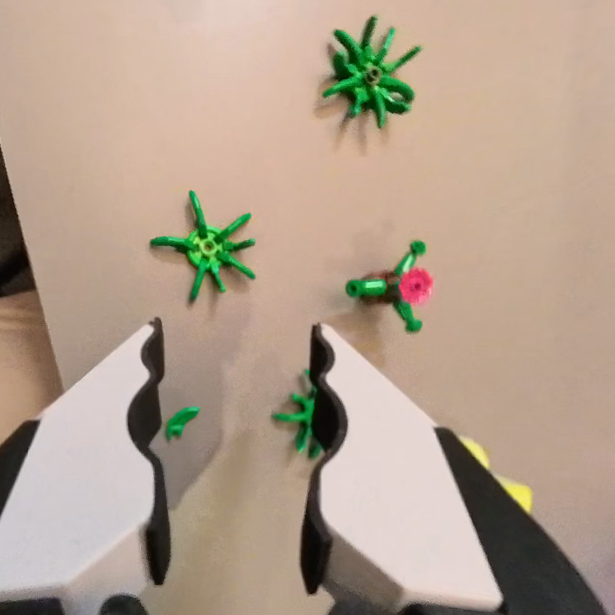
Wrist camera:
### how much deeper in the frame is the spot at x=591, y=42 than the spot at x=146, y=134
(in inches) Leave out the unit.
3.0

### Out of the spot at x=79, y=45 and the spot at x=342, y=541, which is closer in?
spot at x=342, y=541

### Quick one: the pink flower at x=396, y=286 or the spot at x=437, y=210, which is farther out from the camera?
spot at x=437, y=210

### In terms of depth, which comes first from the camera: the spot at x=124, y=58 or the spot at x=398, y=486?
spot at x=398, y=486

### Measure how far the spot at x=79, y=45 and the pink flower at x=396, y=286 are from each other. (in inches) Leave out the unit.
6.3

